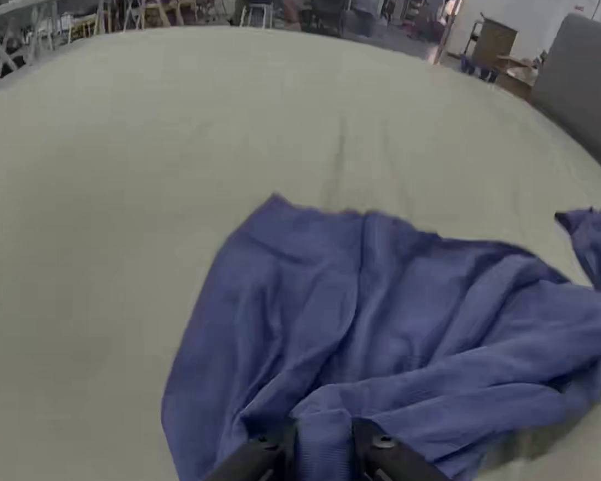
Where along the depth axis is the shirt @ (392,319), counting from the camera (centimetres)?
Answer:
Around 18.8 centimetres
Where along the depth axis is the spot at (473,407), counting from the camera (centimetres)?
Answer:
Around 11.0 centimetres
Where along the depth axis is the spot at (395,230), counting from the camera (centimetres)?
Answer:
Around 24.5 centimetres
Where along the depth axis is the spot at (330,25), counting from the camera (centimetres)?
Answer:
Around 358.6 centimetres
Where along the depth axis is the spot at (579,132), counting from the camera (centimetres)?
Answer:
Around 81.0 centimetres
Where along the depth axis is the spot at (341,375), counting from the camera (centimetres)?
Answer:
Around 15.9 centimetres
